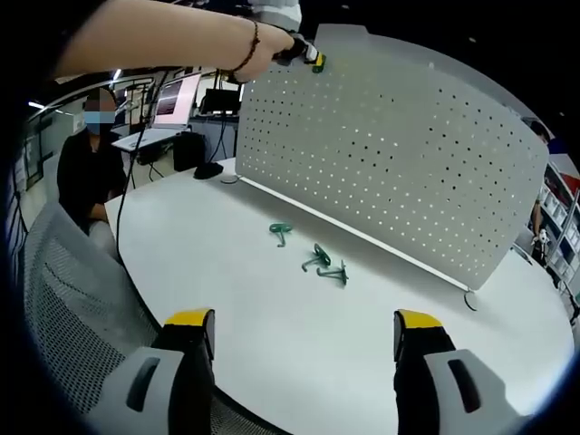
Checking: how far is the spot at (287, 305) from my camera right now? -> Approximately 9 inches.
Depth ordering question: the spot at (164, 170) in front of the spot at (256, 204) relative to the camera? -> No.
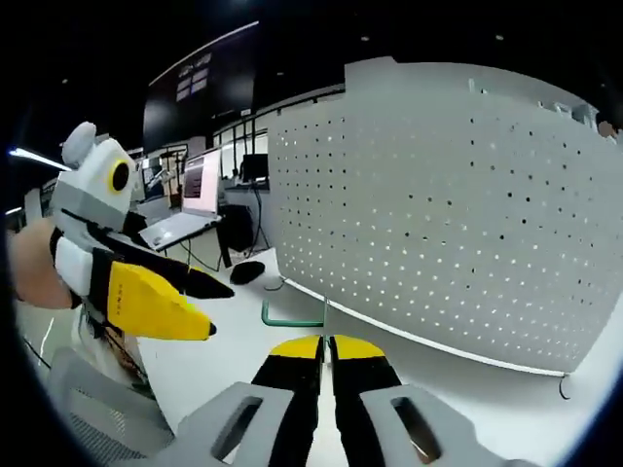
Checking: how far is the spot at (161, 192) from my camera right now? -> Approximately 126 inches.
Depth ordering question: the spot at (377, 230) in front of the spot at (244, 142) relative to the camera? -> Yes.
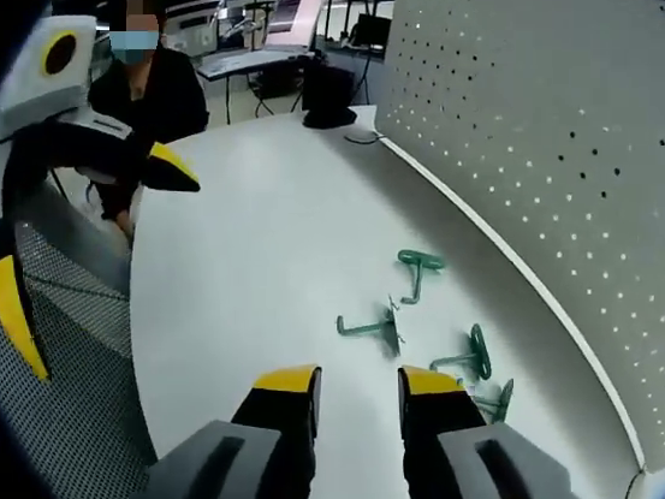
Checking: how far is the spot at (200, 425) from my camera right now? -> Approximately 5 inches.
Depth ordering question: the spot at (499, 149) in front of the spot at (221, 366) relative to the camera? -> No.
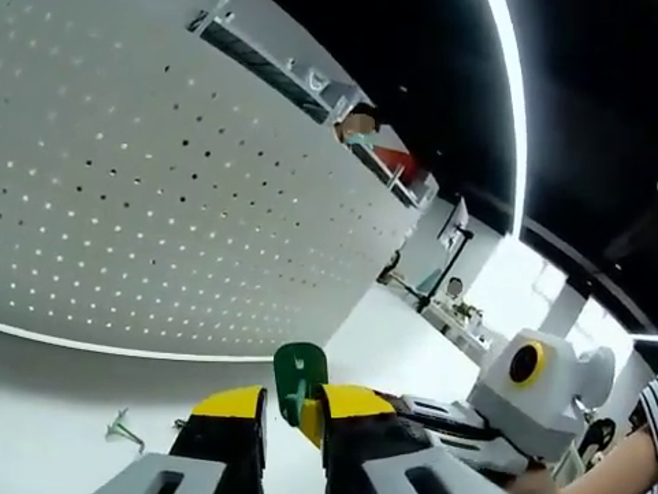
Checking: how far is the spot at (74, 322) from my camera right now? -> Approximately 9 inches.
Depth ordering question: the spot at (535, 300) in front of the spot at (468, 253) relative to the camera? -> Yes.
